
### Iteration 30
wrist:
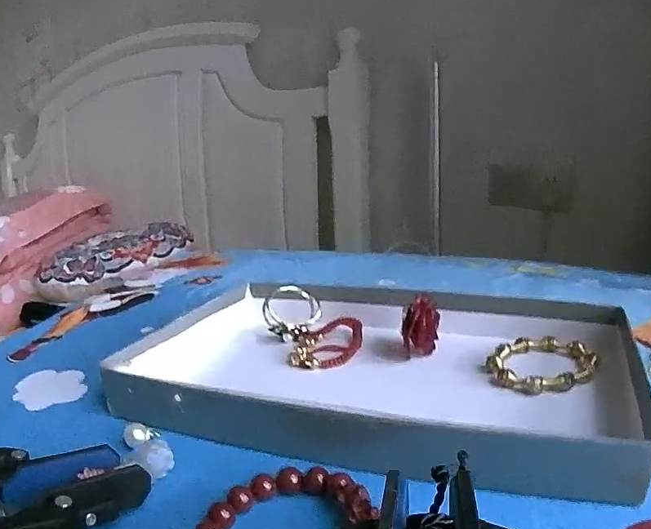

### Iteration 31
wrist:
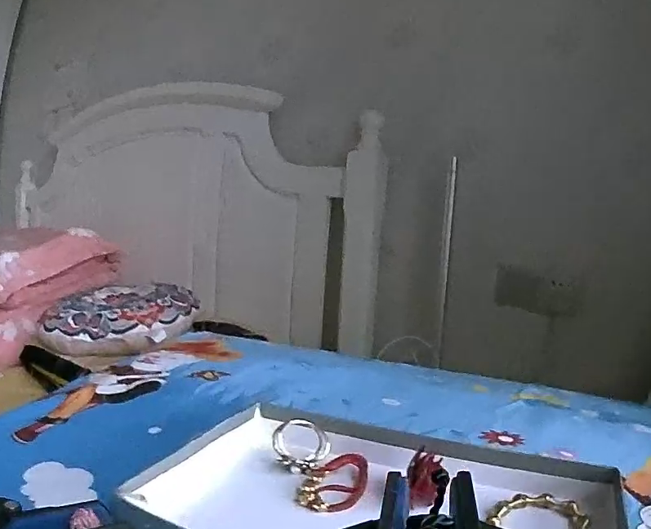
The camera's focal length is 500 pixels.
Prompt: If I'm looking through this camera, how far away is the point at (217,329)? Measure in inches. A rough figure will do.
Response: 47

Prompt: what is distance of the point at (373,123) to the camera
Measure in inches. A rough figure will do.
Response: 43

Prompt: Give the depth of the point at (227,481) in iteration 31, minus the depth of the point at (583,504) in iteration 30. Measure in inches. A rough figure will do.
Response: 7

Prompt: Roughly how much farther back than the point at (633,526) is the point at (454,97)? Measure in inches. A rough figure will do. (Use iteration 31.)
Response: 30

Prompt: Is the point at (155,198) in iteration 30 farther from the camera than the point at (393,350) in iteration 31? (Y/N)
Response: Y

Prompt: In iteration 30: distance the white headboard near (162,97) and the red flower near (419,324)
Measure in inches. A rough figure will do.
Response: 48

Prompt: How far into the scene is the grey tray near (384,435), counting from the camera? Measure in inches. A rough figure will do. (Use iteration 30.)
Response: 8

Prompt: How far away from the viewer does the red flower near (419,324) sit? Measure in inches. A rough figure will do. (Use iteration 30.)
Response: 12

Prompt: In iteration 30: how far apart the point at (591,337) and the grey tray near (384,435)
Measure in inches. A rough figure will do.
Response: 7

